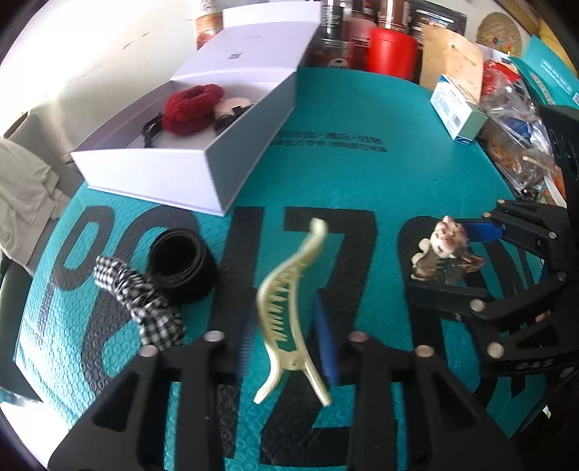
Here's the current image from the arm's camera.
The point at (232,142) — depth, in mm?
The point at (232,142) sits about 156 millimeters away.

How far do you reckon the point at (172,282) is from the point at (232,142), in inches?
Best guess: 4.2 inches.

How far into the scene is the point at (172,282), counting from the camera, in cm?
It's 11.3 centimeters away.

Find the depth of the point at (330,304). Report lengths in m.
Close to 0.103 meters.

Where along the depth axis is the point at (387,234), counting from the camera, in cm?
Its depth is about 15.6 centimeters.

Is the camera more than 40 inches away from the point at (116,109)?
nope

